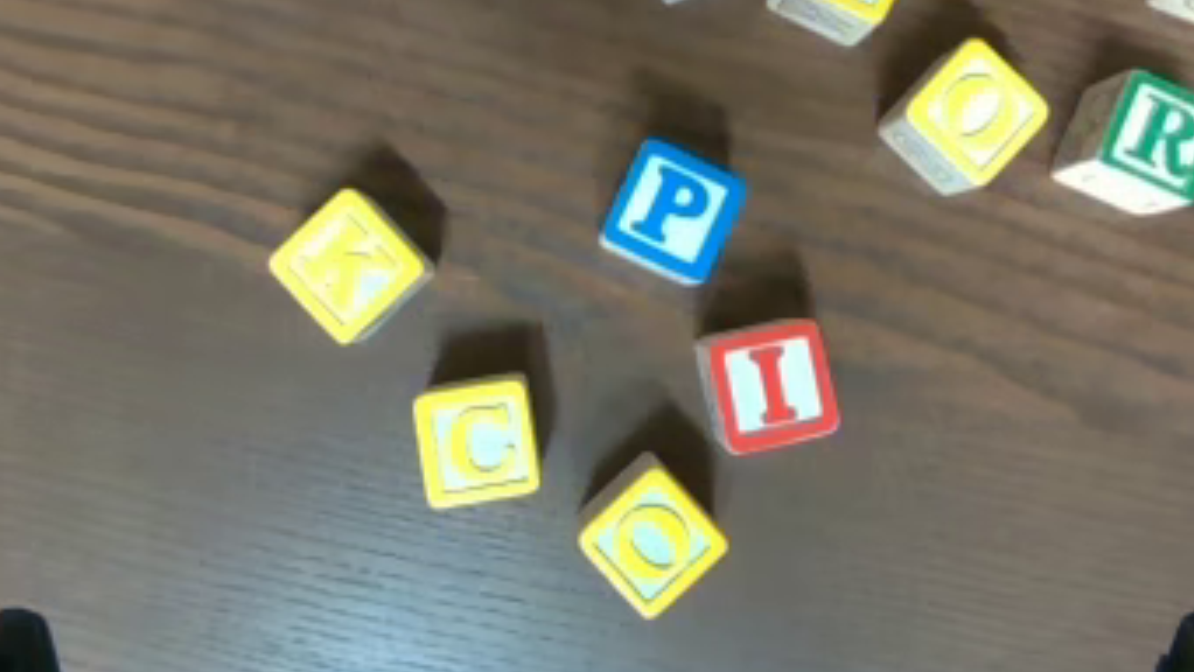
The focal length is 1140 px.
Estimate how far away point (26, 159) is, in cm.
32.4
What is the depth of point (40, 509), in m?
0.322
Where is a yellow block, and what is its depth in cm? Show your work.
Position in the image: (470, 418)
Edge pixels: (467, 382), (486, 500)
Apparent size = sqrt((486 - 467)^2 + (500 - 382)^2) = 120 px
Actual size: about 3.1 cm
Depth = focal length * actual size / apparent size = 1140 * 3.1 / 120 = 29.4 cm
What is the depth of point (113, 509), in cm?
32.2
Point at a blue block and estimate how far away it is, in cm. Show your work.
Position in the image: (681, 201)
Edge pixels: (648, 269), (699, 158)
Apparent size = sqrt((699 - 648)^2 + (269 - 158)^2) = 122 px
Actual size: about 3.2 cm
Depth = focal length * actual size / apparent size = 1140 * 3.2 / 122 = 29.9 cm
